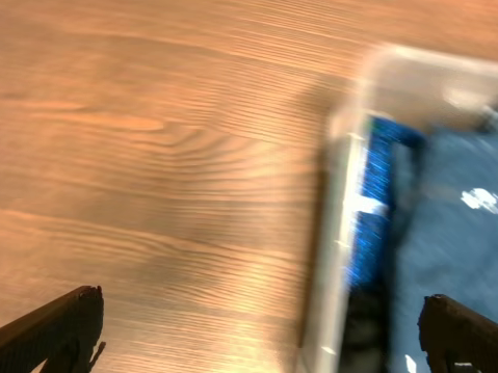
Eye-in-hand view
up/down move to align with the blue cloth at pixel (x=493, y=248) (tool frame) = down 10.0 cm
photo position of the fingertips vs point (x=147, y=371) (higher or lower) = higher
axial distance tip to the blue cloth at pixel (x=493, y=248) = 16.1 cm
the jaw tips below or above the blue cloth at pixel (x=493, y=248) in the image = below
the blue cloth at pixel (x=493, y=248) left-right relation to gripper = right
